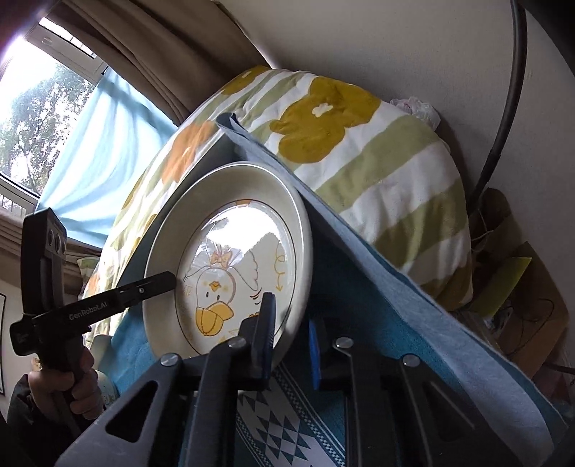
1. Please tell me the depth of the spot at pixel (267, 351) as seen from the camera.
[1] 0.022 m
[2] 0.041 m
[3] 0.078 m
3
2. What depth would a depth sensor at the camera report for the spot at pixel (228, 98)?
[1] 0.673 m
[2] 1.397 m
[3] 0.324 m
1
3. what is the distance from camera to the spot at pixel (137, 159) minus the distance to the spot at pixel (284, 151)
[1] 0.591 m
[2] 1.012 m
1
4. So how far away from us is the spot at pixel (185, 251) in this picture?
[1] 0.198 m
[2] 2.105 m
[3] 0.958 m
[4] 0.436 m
1
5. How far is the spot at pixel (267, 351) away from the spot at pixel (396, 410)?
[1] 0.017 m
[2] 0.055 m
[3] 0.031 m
2
